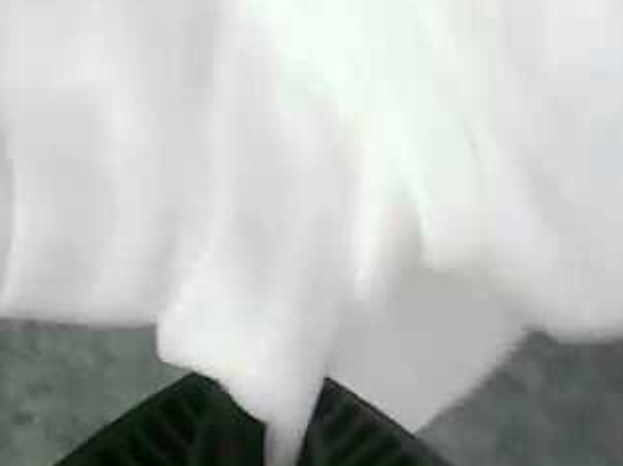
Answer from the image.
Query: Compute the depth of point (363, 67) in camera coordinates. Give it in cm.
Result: 17.2 centimeters.
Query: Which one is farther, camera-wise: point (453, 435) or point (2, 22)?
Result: Point (453, 435).
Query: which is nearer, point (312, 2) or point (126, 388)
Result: Point (312, 2).
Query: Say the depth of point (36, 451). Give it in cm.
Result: 23.2 centimeters.
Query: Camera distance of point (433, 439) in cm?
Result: 23.3 centimeters.
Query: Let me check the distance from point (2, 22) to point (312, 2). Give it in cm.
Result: 6.3 centimeters.
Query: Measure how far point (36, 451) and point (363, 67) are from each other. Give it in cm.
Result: 13.5 centimeters.
